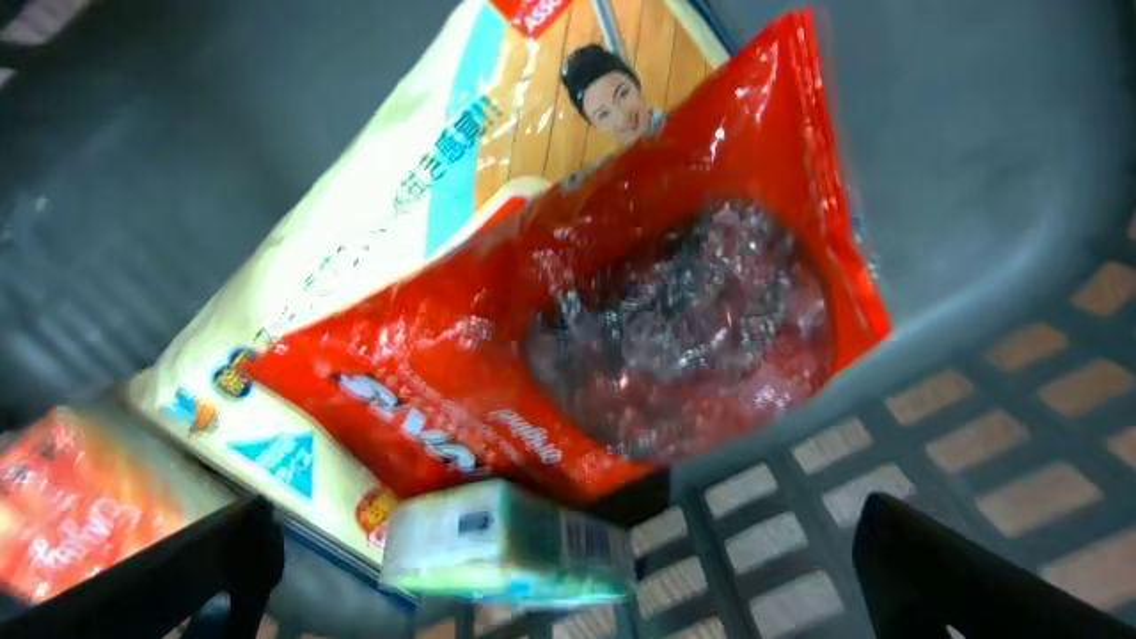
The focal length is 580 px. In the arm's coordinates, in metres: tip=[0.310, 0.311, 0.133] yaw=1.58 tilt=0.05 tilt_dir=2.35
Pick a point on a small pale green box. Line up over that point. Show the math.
Small pale green box: at (506, 544)
Where the gripper would land: (556, 284)
Error right in the picture ≈ -0.014 m
Error up in the picture ≈ -0.051 m
Picture right, in the arm's axes = (cos(yaw), sin(yaw)) = (cos(1.58), sin(1.58)) = (-0.009, 1.000)
Picture up, in the arm's axes = (-sin(yaw), cos(yaw)) = (-1.000, -0.009)
Move = error right × picture right + error up × picture up = -0.014 × (-0.009, 1.000) + (-0.051) × (-1.000, -0.009) = (0.051, -0.014) m
Target = tip + move = (0.310, 0.311) + (0.051, -0.014) = (0.361, 0.297) m
Length of the move = √(0.051² + (-0.014)²) = 0.053 m
Lined up before the move (within 0.02 m)? 0.053 ≥ 0.02, so no
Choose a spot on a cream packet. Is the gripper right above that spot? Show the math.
Cream packet: at (400, 196)
Where the gripper would land: (556, 284)
Error right in the picture ≈ -0.042 m
Error up in the picture ≈ 0.037 m
Picture right, in the arm's axes = (cos(yaw), sin(yaw)) = (cos(1.58), sin(1.58)) = (-0.009, 1.000)
Picture up, in the arm's axes = (-sin(yaw), cos(yaw)) = (-1.000, -0.009)
Move = error right × picture right + error up × picture up = -0.042 × (-0.009, 1.000) + 0.037 × (-1.000, -0.009) = (-0.037, -0.042) m
Target = tip + move = (0.310, 0.311) + (-0.037, -0.042) = (0.273, 0.269) m
Length of the move = √((-0.037)² + (-0.042)²) = 0.056 m
Lined up (within 0.02 m)? 0.056 ≥ 0.02, so no
